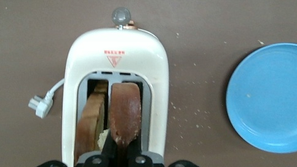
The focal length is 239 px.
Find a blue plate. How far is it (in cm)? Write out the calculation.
Position in the image: (282, 98)
Endpoints: (279, 43), (279, 153)
Size in pixels = 153 − 43 = 110 px
True size ≈ 19.8 cm
Distance from the camera = focal length × true size ÷ size in pixels = 239 × 19.8 ÷ 110 = 43.0 cm
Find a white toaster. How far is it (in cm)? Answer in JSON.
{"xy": [115, 62], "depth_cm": 28.0}
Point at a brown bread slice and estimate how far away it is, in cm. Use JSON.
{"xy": [125, 110], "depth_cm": 14.6}
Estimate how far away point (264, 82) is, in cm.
43.2
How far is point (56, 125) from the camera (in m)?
0.451
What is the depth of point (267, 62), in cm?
42.6
